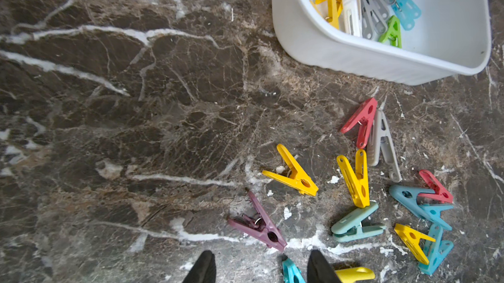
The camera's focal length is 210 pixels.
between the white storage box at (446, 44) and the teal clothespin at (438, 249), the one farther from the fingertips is the white storage box.
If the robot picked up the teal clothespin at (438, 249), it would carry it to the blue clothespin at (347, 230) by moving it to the left in the frame.
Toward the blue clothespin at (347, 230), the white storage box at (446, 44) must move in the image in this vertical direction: down.
